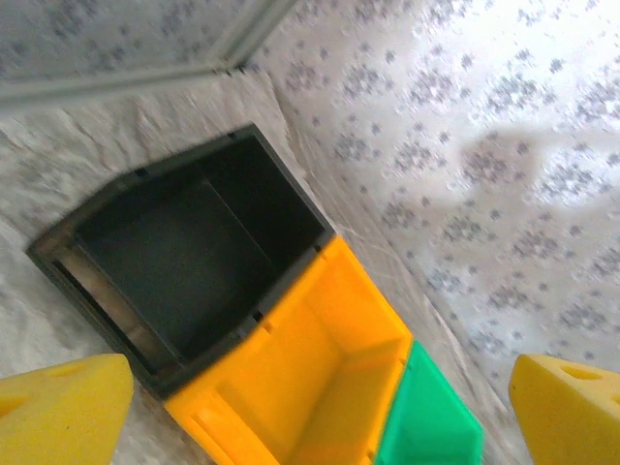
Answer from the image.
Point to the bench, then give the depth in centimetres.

No bench in view, so I can't say.

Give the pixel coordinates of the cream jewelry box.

I don't see the cream jewelry box anywhere in the frame.

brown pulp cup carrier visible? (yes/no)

no

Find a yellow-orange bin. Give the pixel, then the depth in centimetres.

<320, 339>, 38 centimeters

